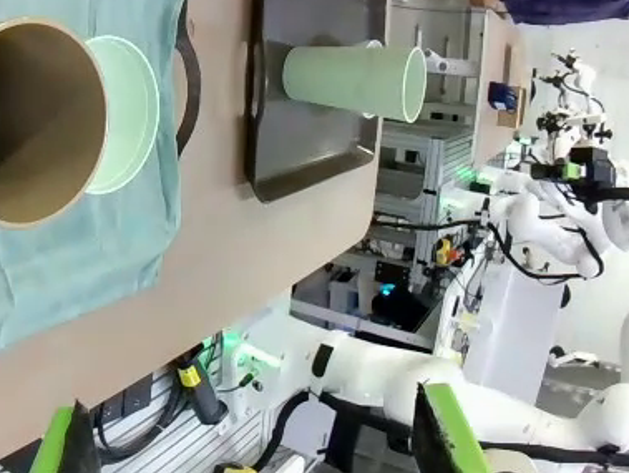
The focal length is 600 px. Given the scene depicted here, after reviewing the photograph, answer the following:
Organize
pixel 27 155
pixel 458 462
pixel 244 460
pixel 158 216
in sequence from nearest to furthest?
pixel 458 462, pixel 27 155, pixel 158 216, pixel 244 460

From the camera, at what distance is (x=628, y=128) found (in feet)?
14.070

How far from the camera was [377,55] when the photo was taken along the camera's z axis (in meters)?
0.657

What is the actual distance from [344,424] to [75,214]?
226.8 cm

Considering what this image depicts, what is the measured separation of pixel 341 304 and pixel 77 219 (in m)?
3.152

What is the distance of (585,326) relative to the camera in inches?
173.17

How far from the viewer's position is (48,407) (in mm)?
485

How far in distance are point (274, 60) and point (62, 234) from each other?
0.361 m

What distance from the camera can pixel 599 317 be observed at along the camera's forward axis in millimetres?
4335

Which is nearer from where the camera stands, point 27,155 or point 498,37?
point 27,155

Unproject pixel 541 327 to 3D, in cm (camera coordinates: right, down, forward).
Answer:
(107.6, 43.3, 268.9)

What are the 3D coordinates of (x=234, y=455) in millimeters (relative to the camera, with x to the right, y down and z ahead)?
(-153, 450, 1172)

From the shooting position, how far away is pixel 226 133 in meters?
0.645

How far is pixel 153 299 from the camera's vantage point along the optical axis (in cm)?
59.2

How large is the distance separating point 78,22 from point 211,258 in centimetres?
32.8

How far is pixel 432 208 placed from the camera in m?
2.423

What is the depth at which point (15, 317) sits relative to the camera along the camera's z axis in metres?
0.412

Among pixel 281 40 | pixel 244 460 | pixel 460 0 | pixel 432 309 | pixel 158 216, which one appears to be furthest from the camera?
pixel 432 309

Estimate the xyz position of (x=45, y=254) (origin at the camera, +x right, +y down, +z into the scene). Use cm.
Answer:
(-20.2, 1.6, 42.4)

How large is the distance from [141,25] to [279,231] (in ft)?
1.289

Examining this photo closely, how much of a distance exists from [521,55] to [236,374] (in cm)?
246.3

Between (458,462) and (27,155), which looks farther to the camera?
(27,155)

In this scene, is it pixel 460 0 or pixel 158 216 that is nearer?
pixel 158 216
